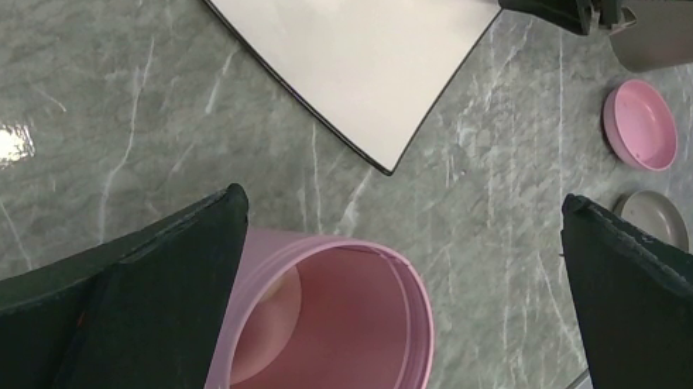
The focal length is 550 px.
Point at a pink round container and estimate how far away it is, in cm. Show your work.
Position in the image: (641, 128)
Opposite edges: (620, 86), (661, 170)
Size in the image = √((661 − 620)² + (170 − 86)²) = 93 px
Physical size ≈ 11.1 cm
Depth = focal length × physical size ÷ size in the image = 550 × 11.1 ÷ 93 = 65.6 cm
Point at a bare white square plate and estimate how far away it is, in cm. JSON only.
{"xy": [364, 28], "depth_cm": 43.4}
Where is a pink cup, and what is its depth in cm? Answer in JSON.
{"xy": [321, 367], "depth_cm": 33.3}
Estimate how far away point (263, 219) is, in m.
0.385
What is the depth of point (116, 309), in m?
0.088
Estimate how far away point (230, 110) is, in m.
0.377
